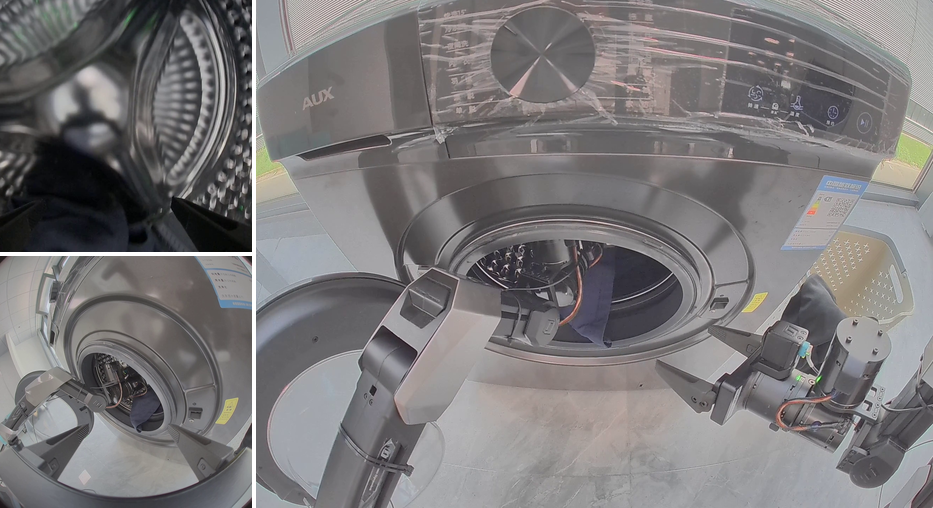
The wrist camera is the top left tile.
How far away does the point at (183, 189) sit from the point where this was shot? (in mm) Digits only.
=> 236
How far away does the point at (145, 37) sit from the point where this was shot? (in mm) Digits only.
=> 131
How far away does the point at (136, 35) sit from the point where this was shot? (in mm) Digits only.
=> 127
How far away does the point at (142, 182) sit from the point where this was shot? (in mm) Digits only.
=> 187
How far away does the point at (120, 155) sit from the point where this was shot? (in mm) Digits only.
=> 157
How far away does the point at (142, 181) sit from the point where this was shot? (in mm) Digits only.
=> 186
